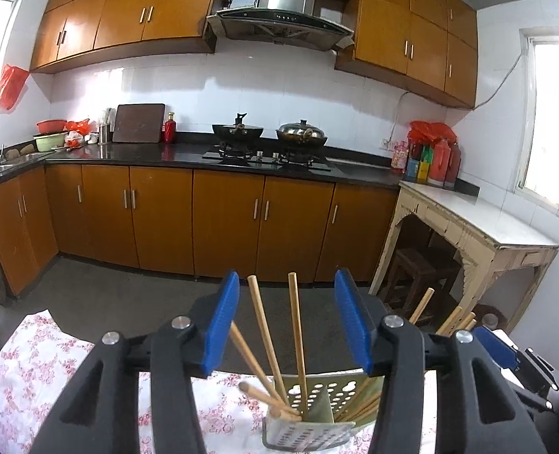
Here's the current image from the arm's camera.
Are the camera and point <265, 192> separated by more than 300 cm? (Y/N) N
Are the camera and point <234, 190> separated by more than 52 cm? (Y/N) Y
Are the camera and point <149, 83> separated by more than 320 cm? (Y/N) N
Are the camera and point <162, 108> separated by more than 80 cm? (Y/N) Y
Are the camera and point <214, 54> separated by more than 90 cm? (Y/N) Y
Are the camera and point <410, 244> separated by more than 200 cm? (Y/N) N
